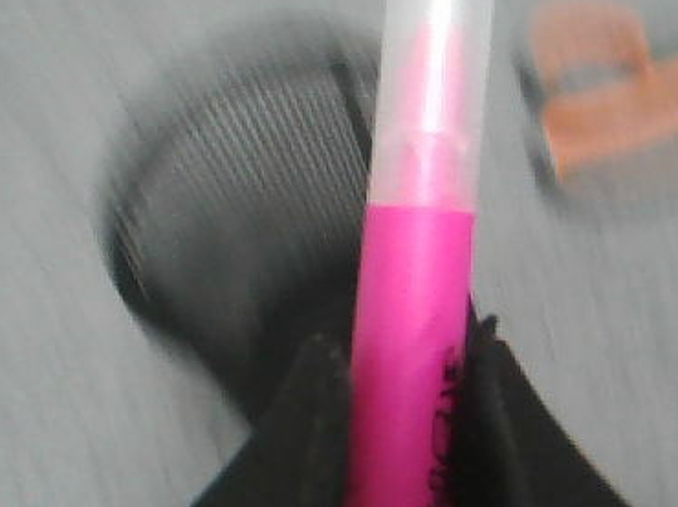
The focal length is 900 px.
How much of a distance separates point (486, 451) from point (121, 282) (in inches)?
6.06

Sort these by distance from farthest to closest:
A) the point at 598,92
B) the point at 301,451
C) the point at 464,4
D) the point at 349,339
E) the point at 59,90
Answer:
the point at 59,90 → the point at 598,92 → the point at 349,339 → the point at 464,4 → the point at 301,451

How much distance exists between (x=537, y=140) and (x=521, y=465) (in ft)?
0.856

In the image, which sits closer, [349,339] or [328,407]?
[328,407]

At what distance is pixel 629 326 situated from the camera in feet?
0.942

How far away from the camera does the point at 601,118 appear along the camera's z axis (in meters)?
0.327

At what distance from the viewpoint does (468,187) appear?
11.3 cm

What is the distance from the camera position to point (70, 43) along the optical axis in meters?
0.420

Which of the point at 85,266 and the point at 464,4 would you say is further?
the point at 85,266

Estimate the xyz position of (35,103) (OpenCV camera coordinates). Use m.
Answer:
(-0.133, -0.067, 0.405)

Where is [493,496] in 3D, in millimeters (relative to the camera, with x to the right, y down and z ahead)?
(14, 22, 84)

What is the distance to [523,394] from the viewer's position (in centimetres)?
9.8

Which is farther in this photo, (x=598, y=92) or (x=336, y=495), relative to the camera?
(x=598, y=92)

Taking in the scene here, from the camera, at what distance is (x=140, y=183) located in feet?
0.803

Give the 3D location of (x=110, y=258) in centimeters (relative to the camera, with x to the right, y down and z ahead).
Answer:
(-5.6, 0.1, 23.1)

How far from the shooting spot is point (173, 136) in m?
0.250

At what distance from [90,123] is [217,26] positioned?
70 mm

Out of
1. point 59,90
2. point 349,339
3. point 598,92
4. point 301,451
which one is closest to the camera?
point 301,451

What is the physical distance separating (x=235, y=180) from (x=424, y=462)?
0.156 m

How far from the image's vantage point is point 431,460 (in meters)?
0.105

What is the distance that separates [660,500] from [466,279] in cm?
17.9

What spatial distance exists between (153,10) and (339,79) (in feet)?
0.681

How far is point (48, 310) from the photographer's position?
0.347 metres
